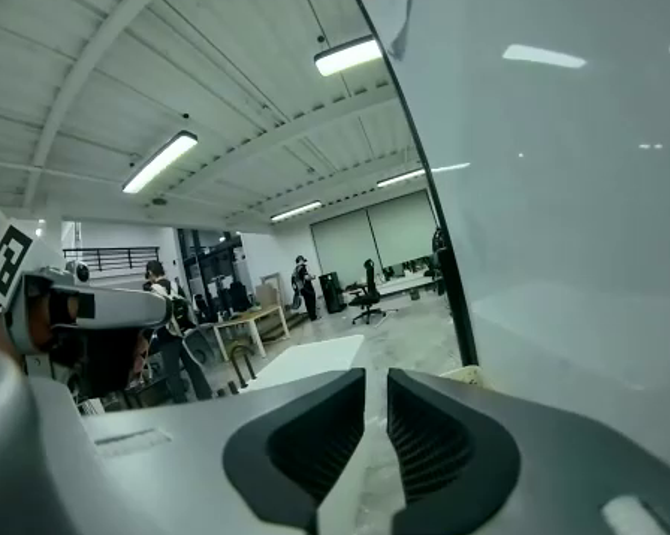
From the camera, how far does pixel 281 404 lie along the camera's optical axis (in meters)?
0.07

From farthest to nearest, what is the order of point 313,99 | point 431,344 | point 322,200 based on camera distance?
point 322,200, point 431,344, point 313,99

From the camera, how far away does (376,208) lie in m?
4.33

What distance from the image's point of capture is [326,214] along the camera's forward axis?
4.47 m

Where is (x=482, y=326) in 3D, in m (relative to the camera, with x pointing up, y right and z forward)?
(-0.072, 0.170, 0.225)

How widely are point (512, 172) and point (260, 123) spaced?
2.86 metres

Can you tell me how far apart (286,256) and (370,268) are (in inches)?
71.14

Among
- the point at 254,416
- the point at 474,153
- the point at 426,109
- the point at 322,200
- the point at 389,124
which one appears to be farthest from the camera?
the point at 322,200

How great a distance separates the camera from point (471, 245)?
0.661 ft

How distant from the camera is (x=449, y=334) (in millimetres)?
2530

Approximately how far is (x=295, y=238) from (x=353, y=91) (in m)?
3.06

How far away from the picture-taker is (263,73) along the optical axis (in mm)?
1606

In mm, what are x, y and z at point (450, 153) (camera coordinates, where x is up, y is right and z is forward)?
(112, 109, 184)

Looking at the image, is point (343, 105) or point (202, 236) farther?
point (202, 236)

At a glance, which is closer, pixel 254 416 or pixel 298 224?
pixel 254 416

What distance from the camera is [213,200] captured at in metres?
3.72

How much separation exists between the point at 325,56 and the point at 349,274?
3.82 metres

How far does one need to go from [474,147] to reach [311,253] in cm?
456.5

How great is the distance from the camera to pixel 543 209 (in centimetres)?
8.5

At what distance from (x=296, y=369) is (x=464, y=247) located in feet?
5.14

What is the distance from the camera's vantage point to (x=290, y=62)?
1.53m

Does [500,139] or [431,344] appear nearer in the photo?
[500,139]

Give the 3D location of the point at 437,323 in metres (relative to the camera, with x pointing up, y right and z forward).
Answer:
(-0.818, 1.436, 2.948)
